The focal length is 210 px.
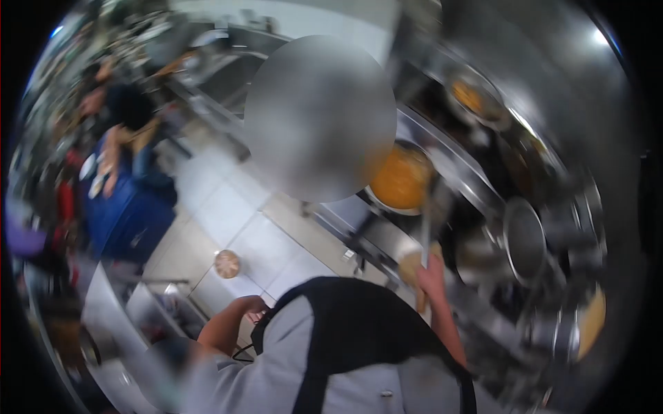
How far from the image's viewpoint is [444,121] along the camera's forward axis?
0.802 metres

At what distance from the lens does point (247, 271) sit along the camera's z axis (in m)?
1.291

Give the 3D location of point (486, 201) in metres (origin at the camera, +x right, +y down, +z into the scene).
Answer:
(0.656, -0.016, 0.725)

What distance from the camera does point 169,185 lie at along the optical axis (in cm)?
143.4

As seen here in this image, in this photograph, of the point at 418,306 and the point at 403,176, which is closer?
the point at 418,306

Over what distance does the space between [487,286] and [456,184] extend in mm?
457

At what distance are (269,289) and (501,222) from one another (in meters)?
1.299

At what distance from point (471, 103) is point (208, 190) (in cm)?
180.3

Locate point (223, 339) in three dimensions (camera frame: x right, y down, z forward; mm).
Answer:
(-231, 288, 346)

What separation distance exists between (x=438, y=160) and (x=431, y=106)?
0.240 metres

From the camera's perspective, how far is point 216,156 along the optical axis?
1.526 metres

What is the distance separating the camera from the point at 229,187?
5.037 feet

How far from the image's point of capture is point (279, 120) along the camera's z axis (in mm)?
1044

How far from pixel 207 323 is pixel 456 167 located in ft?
3.386

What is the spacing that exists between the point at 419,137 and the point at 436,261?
0.563 m

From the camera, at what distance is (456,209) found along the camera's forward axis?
2.526 feet

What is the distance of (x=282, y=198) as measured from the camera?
1474mm

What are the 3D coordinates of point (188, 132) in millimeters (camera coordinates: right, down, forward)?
(-1250, -636, 1476)

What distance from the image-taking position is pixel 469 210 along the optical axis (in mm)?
751
